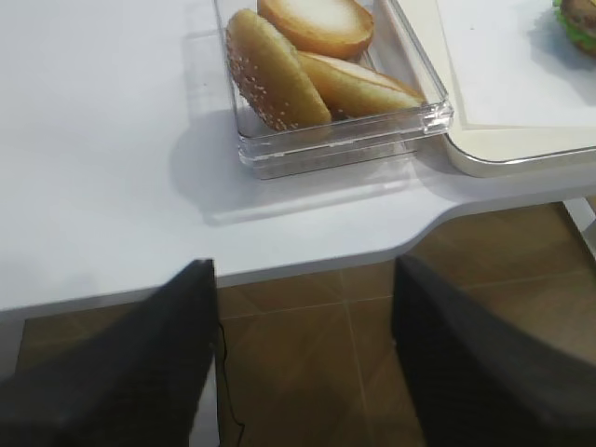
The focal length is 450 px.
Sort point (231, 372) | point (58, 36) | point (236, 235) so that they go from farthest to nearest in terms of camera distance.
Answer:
point (231, 372)
point (58, 36)
point (236, 235)

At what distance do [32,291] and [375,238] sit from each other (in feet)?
0.707

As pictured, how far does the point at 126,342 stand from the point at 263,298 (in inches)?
42.46

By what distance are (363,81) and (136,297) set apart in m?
0.193

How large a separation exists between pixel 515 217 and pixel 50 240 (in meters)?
1.209

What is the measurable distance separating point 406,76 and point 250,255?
0.183 metres

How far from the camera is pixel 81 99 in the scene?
37.4cm

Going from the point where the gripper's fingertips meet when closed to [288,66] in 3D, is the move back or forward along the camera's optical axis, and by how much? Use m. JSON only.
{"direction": "forward", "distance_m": 0.130}

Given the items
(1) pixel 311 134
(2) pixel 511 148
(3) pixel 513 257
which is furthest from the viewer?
(3) pixel 513 257

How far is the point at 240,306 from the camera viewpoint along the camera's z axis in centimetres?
112.4

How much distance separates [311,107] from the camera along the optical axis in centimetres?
26.5

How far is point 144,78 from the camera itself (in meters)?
0.384

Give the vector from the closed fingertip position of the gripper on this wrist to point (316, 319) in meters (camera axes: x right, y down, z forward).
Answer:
(0.040, 0.256, 0.979)

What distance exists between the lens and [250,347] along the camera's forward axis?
1.070 metres

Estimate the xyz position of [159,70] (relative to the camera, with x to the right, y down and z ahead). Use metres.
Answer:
(-0.118, -0.112, 0.388)

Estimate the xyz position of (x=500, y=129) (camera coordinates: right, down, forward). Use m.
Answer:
(0.145, -0.052, 0.331)

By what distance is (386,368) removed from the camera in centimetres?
103.7

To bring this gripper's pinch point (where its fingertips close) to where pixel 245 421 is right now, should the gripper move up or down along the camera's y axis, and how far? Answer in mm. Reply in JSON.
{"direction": "down", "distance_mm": 445}

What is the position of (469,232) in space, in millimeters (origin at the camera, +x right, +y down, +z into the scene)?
(459, 81, 1232)

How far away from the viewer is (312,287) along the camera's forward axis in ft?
3.754

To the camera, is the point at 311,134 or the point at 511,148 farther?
the point at 511,148

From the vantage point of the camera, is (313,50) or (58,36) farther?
(58,36)

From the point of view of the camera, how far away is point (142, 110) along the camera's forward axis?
0.363m

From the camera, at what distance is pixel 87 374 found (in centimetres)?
6.6

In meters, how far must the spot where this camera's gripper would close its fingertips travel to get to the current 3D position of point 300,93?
0.163

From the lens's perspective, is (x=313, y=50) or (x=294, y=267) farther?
(x=313, y=50)

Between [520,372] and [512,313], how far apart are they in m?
1.174
